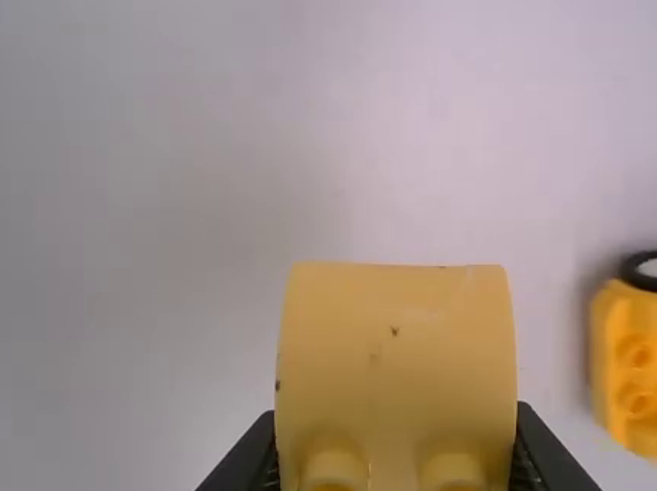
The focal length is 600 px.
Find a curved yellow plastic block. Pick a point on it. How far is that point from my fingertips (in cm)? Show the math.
Where the fingertips would meet: at (394, 441), depth ≈ 9.5 cm
Curved yellow plastic block: at (397, 370), depth ≈ 7.9 cm
Ahead = object depth - fingertip depth = 7.9 - 9.5 = -1.6 cm
Right of the fingertips ≈ 0.0 cm
Down from the fingertips ≈ -1.5 cm
Distance = sqrt(ahead^2 + right^2 + down^2) = sqrt((-1.6)^2 + 0.0^2 + (-1.5)^2) = 2.2 cm
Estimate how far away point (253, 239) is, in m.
0.166
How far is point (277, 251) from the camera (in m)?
0.168
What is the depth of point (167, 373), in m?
0.172
